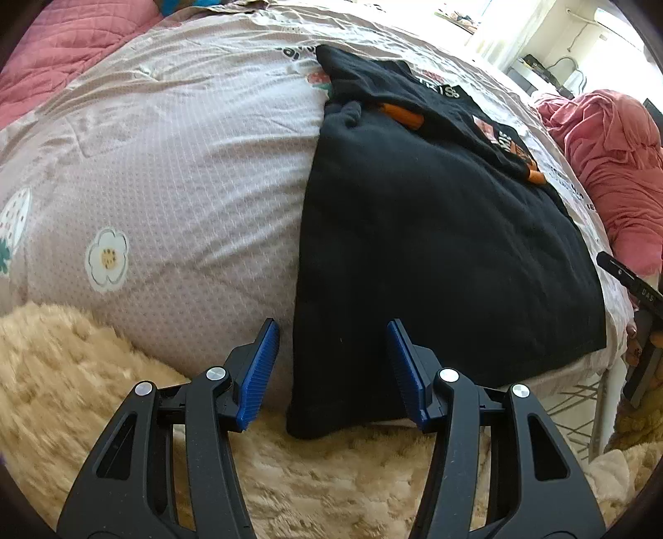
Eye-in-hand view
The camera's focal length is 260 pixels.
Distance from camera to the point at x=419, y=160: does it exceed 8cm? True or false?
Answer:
True
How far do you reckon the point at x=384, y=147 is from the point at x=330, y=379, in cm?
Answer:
Roughly 14.0cm.
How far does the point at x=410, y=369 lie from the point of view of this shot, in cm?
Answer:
I'd estimate 7.9cm.
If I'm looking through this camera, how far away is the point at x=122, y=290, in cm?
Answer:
Roughly 10.1cm.
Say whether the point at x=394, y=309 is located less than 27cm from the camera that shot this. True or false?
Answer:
True
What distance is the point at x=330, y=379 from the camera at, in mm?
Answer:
About 107mm.
